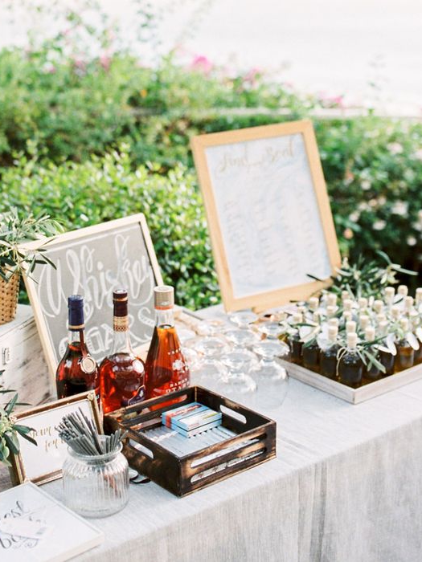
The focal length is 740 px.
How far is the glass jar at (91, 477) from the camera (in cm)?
119.0
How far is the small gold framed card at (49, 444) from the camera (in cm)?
130.8
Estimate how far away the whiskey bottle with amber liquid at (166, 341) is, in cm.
153.6
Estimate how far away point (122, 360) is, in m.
1.463
